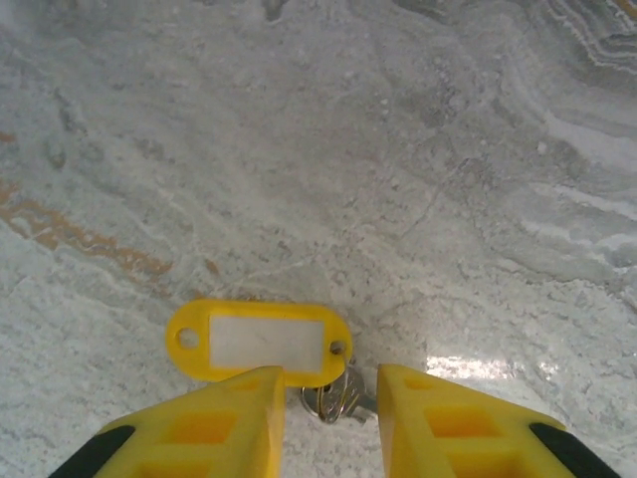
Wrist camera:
(1) The spot at pixel x=443, y=402 closer than the spot at pixel x=161, y=276? Reply YES or NO.
Solution: YES.
(2) What distance is the grey veined marble-look tabletop at pixel x=299, y=149 from the camera at?
Solution: 4 inches.
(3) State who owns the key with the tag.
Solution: Can't tell from the photo.
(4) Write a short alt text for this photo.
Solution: A yellow gripper reaches toward a small key with a yellow tag on a grey marbled surface.
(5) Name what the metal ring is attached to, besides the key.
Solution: The yellow tag
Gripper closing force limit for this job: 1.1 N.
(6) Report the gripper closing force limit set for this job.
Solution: The gripper closing force limit is 1.1 N.
